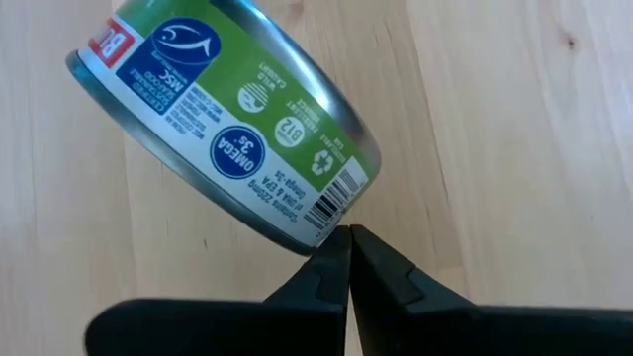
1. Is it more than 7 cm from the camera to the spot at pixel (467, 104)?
yes
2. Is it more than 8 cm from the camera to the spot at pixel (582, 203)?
yes
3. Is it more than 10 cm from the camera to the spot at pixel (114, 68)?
no
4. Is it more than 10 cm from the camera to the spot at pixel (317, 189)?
no
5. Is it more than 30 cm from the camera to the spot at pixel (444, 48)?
no
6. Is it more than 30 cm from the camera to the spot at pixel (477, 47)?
no
